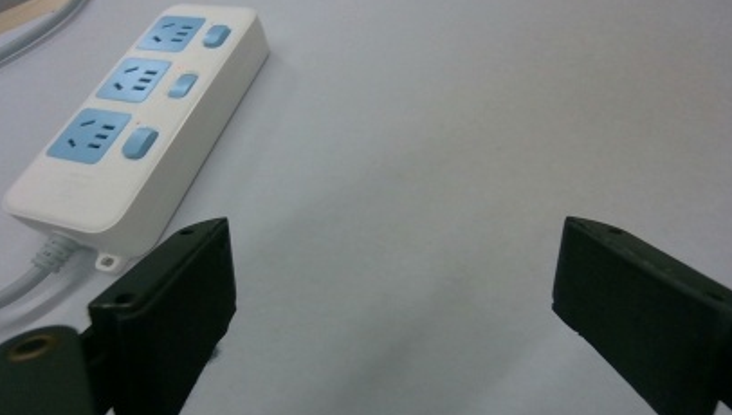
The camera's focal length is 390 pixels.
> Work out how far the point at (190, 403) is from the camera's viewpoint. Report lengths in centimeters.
approx. 15.4 cm
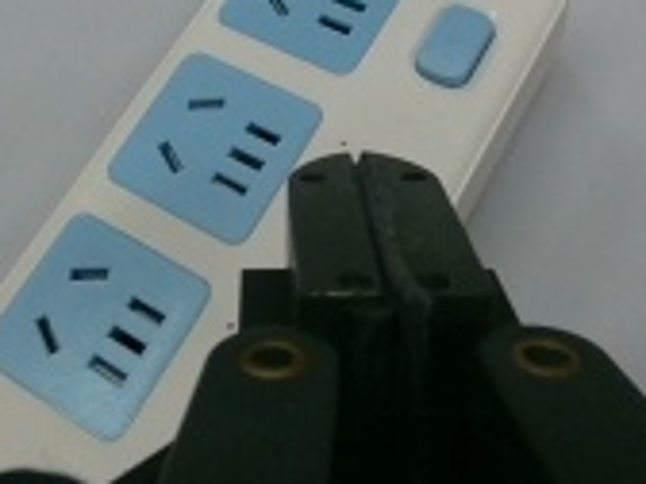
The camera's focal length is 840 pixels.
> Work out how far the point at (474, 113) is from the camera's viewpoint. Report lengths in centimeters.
approx. 16.6 cm
